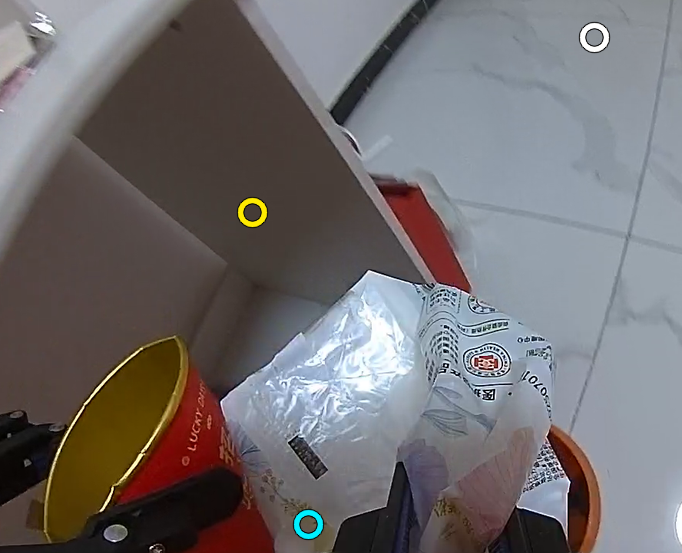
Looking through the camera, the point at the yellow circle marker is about 675 mm away.
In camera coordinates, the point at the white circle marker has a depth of 1076 mm.
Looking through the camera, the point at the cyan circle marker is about 123 mm away.
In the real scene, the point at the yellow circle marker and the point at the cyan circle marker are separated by 587 mm, point to point.
